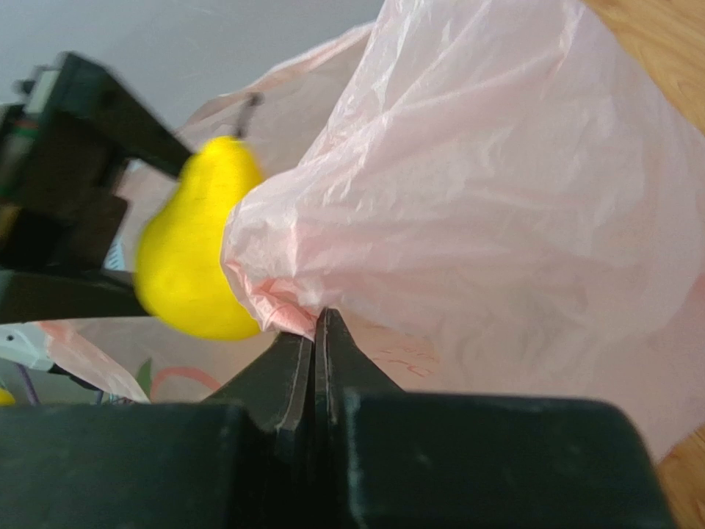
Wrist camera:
camera to the spot at (693, 504) distance pls
Measure in cm. Roughly is fine. Answer: 34
Estimate, in the real 3D scene, the distance from the spot at (75, 286) to the spot at (139, 292). Measure in cm. Roughly is fine. Answer: 3
Give me the depth of the spot at (139, 292). Measure in cm. Roughly is fine. Answer: 21
Depth estimate for the spot at (75, 286), please. Measure in cm. Roughly is fine. Answer: 19
What's the 3D distance the spot at (40, 37) to the spot at (223, 297) in cm? Roughly is fine. Answer: 52
